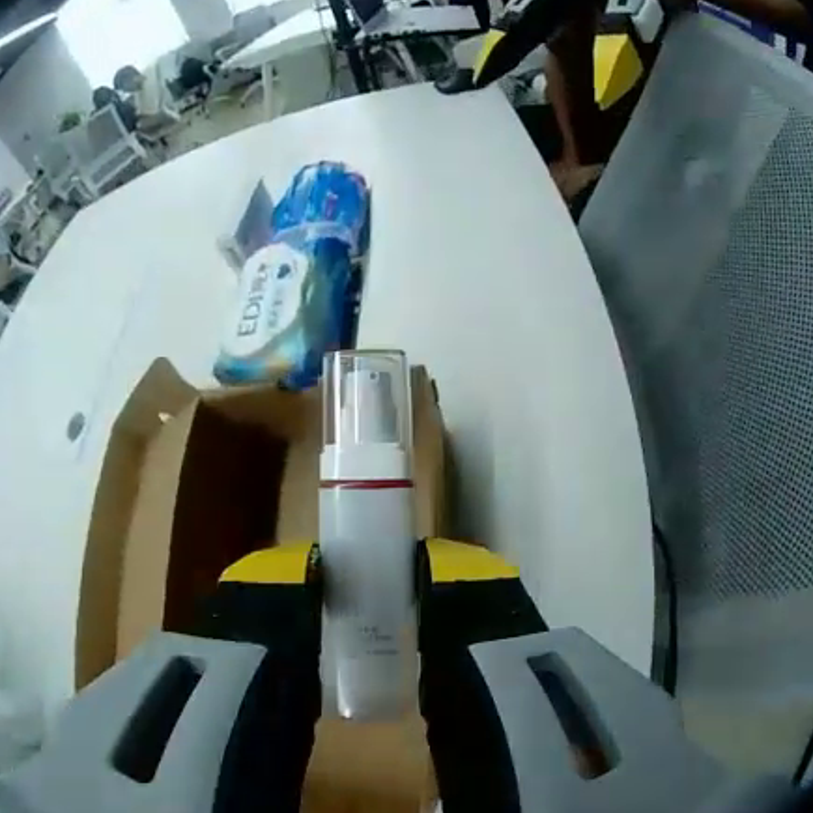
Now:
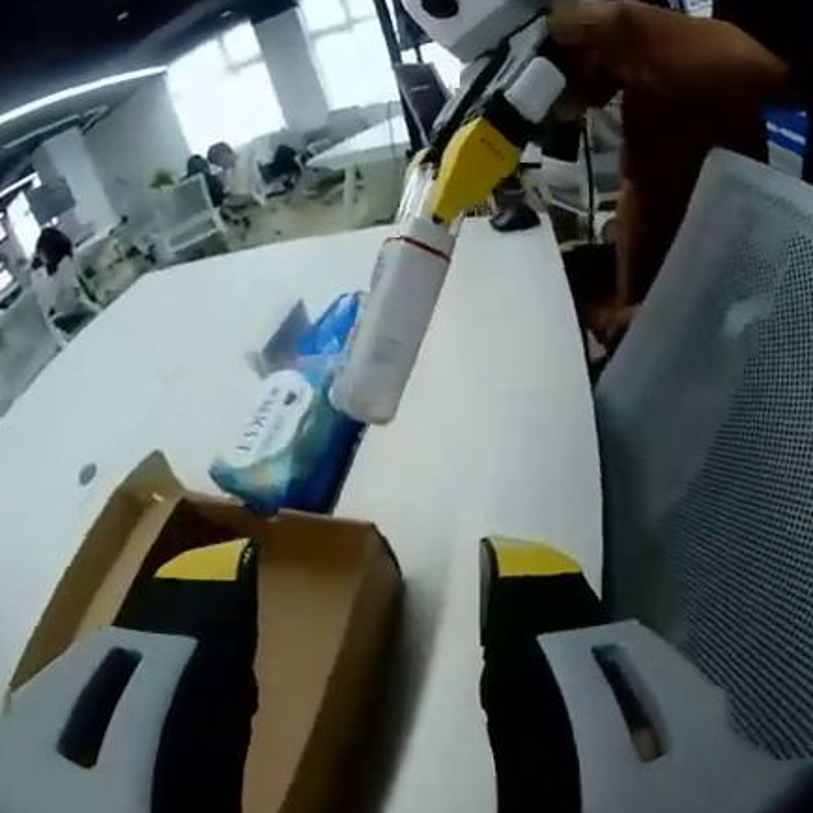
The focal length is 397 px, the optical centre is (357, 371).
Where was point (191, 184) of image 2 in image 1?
[102, 115]
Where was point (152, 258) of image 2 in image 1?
[75, 203]
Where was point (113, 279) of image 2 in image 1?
[39, 236]
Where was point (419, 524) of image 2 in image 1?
[443, 372]
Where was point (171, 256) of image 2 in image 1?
[94, 194]
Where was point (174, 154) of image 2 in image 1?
[77, 95]
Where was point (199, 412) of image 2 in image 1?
[176, 319]
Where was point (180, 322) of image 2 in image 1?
[129, 241]
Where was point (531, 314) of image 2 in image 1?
[499, 166]
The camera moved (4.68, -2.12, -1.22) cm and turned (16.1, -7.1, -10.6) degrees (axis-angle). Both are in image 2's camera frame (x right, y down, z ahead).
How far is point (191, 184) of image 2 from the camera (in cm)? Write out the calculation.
Same point in image 1: (102, 115)
Lens distortion: too large to triangulate
Depth by eye ~ 252.7 cm
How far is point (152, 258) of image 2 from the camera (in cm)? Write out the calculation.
Same point in image 1: (75, 203)
Lens distortion: too large to triangulate
Depth by eye ~ 329.9 cm
